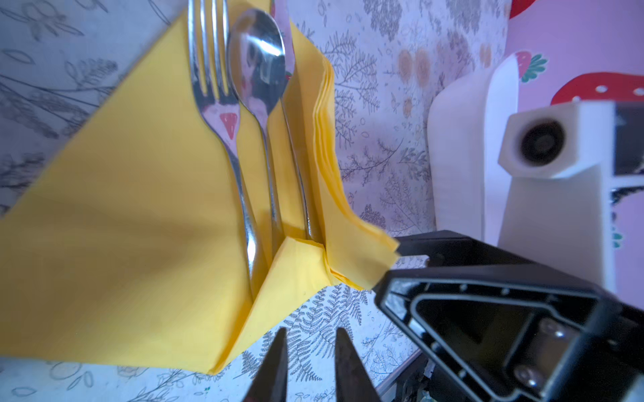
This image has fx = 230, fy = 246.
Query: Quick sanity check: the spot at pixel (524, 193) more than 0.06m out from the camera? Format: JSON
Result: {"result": true}
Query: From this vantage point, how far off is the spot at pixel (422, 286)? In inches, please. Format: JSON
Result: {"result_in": 3.6}
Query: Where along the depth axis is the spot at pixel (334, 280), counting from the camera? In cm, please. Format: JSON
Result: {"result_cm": 18.7}
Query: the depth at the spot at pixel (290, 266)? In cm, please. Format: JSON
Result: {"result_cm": 14.7}
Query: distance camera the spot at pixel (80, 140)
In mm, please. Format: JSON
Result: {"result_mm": 89}
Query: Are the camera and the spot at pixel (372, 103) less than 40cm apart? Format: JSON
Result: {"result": true}
